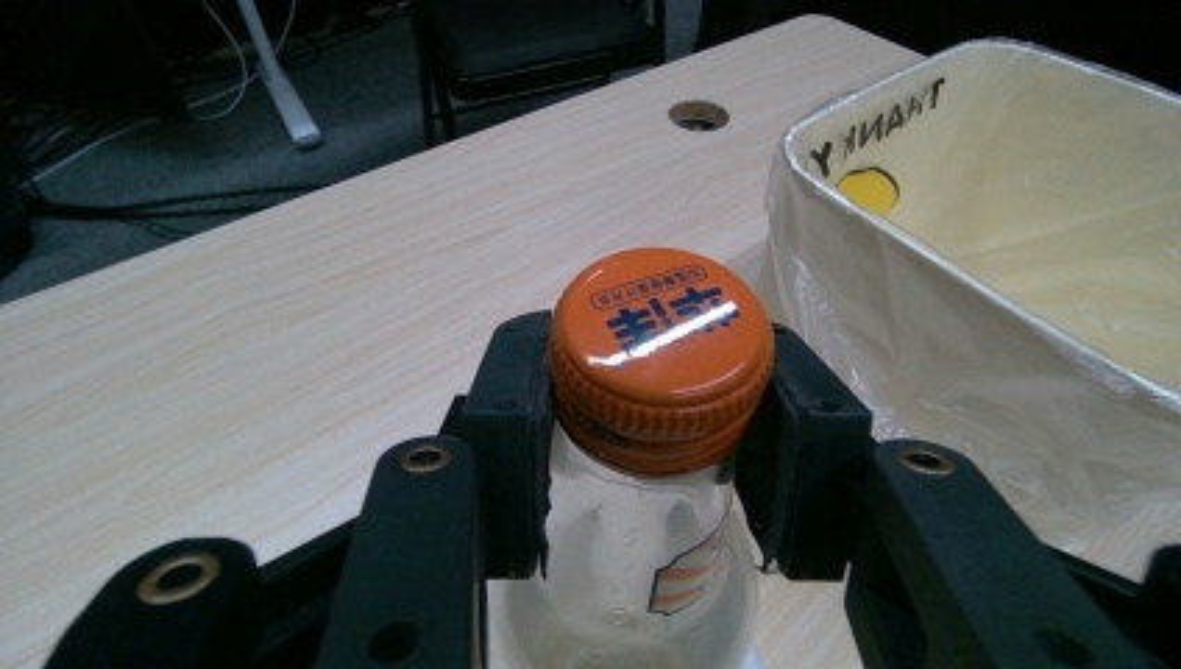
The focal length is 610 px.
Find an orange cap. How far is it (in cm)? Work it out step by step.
Position in the image: (661, 344)
Endpoints: (552, 360), (772, 360)
Apparent span = 772 − 552 = 220 px
True span ≈ 3.0 cm
Depth = focal length × true span ÷ apparent span = 610 × 3.0 ÷ 220 = 8.3 cm
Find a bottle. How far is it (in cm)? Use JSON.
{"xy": [636, 600], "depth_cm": 9.8}
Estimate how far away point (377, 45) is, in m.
1.992
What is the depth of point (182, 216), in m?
1.422
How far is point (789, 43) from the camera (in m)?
0.586
